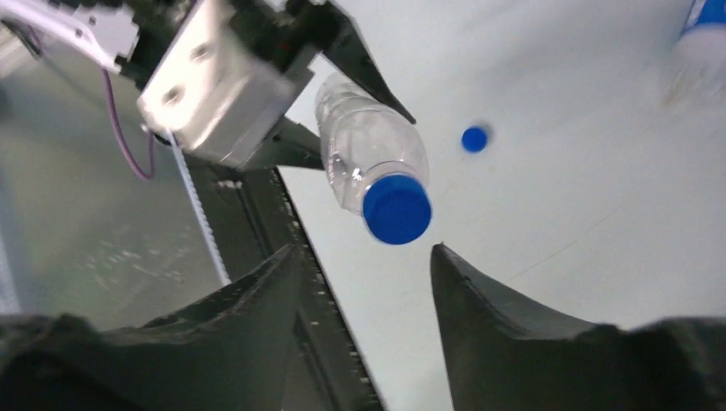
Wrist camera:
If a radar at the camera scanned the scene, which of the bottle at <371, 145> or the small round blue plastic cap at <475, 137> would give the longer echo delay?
The small round blue plastic cap.
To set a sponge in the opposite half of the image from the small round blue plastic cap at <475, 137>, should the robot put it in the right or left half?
Left.
